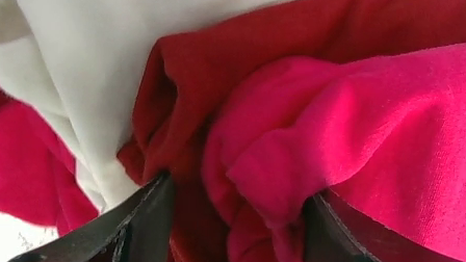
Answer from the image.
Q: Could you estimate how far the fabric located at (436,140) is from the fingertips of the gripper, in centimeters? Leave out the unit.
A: 7.1
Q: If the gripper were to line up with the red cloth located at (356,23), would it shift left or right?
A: right
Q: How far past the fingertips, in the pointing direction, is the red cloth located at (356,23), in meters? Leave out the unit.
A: 0.045
